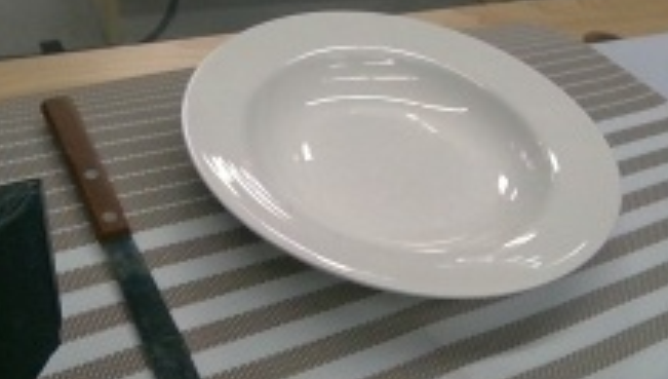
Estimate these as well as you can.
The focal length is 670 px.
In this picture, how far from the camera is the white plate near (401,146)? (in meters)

0.361 meters

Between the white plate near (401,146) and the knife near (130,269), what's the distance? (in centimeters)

15.8 centimeters

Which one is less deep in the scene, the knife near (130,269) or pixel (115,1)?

the knife near (130,269)

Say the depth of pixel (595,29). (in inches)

22.0 inches

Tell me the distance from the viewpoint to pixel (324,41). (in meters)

0.380 meters

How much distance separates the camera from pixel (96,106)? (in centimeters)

36.3 centimeters

